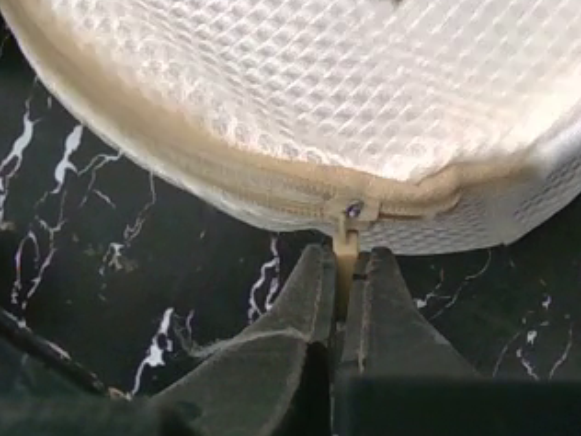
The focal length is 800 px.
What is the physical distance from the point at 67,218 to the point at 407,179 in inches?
11.24

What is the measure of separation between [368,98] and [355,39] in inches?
0.51

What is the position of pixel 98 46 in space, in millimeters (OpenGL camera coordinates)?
(-38, 34, -163)

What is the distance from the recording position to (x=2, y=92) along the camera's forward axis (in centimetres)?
43.8

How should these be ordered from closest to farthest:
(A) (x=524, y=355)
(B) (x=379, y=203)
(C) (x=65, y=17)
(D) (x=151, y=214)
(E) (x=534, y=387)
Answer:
(E) (x=534, y=387) < (B) (x=379, y=203) < (C) (x=65, y=17) < (A) (x=524, y=355) < (D) (x=151, y=214)

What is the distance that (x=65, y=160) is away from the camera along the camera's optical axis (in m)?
0.408

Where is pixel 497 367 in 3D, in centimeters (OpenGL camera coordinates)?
(7.6, -5.4, -28.7)

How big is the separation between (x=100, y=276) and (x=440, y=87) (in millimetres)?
264

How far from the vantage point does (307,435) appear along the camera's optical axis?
0.259 feet

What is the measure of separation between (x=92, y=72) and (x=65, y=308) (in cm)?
25.1

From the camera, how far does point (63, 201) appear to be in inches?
15.89

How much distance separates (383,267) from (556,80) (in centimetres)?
5.2

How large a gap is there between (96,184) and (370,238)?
0.270 m

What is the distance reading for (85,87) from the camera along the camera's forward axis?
0.162 metres

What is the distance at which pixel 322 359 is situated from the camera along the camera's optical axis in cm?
9.6

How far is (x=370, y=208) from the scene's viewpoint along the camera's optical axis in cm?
14.3

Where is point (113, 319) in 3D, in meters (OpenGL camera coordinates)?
(-0.079, -0.045, -0.378)

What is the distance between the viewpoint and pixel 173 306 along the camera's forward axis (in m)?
0.362

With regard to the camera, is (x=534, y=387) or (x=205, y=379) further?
(x=205, y=379)

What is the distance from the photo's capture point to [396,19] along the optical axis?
0.158m

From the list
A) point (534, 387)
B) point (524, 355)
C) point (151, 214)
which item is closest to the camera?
point (534, 387)

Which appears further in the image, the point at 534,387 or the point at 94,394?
the point at 94,394
